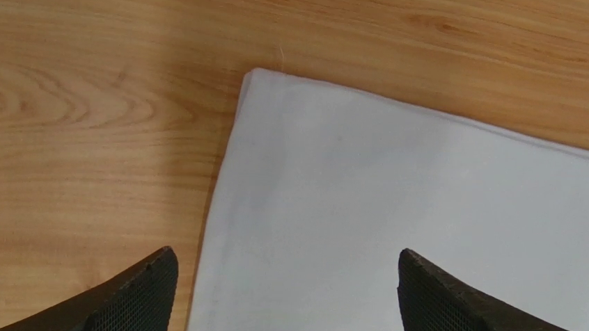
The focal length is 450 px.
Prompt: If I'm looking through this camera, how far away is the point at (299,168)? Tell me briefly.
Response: Approximately 22.9 centimeters.

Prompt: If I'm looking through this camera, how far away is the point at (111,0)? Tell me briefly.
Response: Approximately 19.8 centimeters.

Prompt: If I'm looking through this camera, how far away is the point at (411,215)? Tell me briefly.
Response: Approximately 24.7 centimeters.

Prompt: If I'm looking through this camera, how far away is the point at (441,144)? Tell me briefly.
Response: Approximately 24.1 centimeters.

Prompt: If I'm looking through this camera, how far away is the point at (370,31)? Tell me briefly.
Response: Approximately 22.2 centimeters.

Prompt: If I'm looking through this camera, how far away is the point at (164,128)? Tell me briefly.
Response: Approximately 21.3 centimeters.

